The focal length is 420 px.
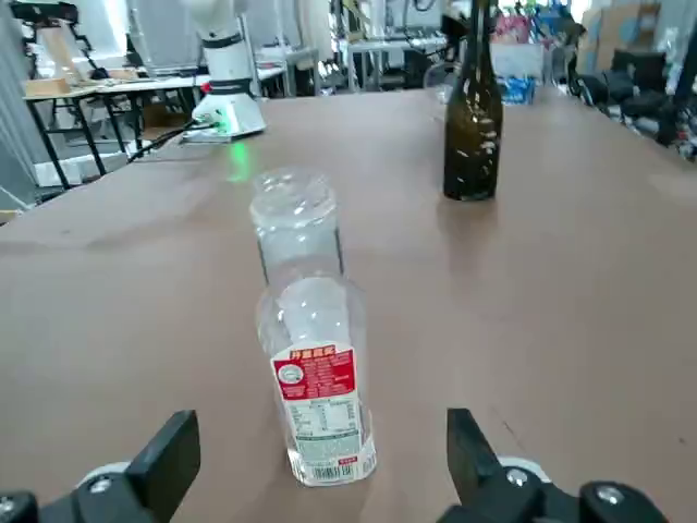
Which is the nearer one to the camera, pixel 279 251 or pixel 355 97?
pixel 279 251

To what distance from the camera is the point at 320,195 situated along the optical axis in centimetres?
19.9

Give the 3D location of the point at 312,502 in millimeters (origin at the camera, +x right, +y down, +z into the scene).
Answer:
(-24, 152, 266)

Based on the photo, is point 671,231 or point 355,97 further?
point 355,97

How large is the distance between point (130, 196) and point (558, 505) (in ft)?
2.875

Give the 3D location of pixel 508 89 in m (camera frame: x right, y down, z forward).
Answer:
(0.499, -0.547, 1.322)

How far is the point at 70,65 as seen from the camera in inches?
116.75

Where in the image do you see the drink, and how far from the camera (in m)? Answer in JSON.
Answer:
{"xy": [314, 338], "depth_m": 0.216}

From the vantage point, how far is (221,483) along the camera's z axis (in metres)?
0.281

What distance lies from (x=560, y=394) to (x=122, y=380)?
1.205 ft

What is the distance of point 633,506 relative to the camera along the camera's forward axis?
86 millimetres

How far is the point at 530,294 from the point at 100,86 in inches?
138.39

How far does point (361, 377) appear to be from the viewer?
239 millimetres

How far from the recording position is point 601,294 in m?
0.431

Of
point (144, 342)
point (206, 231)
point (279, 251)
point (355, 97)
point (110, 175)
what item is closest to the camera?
point (279, 251)

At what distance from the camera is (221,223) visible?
0.661m

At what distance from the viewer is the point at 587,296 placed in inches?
16.96

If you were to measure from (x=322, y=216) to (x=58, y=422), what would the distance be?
0.301m
